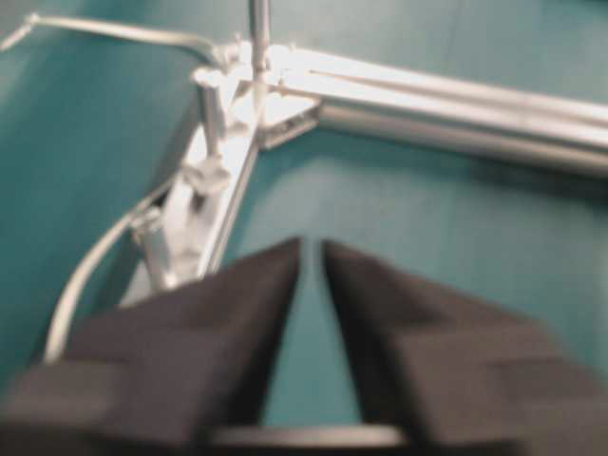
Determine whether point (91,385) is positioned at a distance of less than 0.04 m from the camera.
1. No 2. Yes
1
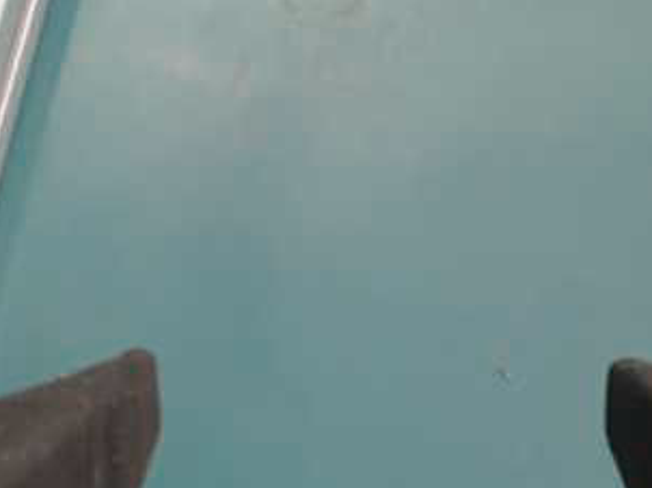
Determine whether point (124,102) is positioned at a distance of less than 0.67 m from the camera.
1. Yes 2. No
1
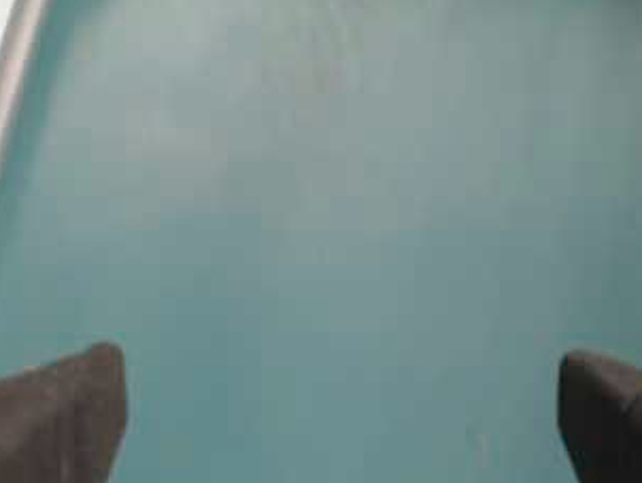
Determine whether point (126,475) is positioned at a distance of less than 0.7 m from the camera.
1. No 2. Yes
2
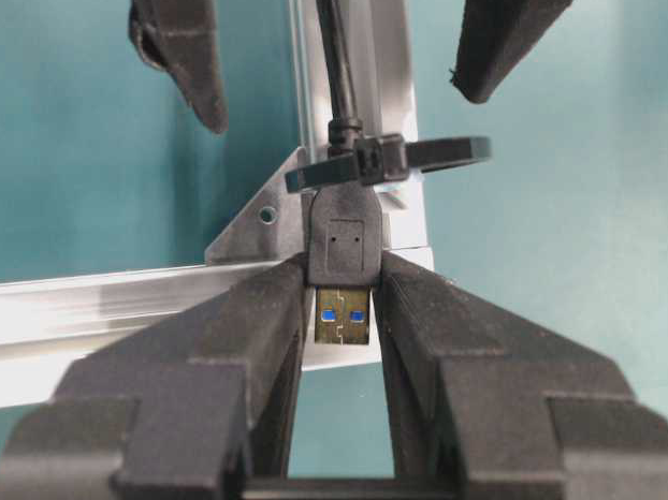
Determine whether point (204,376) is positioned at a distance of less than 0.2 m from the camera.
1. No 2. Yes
2
